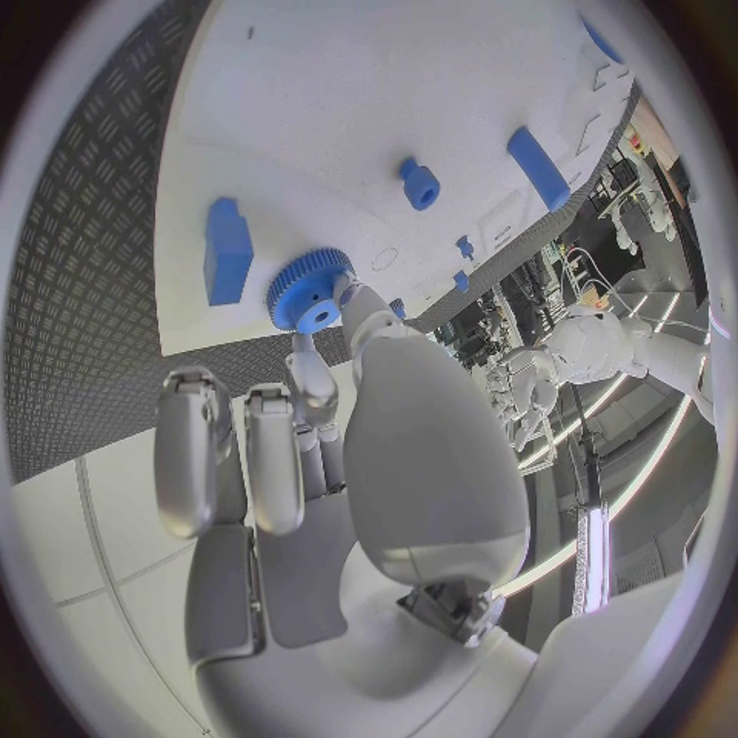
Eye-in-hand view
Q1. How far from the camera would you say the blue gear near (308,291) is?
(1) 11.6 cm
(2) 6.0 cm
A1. (1) 11.6 cm

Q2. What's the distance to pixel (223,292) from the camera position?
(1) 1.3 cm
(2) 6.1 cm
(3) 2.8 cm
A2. (2) 6.1 cm

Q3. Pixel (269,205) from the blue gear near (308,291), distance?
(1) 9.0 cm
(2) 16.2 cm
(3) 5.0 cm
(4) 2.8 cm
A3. (3) 5.0 cm

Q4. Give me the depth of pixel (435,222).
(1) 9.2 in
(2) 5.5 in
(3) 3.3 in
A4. (2) 5.5 in

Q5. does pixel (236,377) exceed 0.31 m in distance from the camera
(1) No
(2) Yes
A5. (1) No

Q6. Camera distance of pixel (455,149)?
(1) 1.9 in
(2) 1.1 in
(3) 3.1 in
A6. (3) 3.1 in

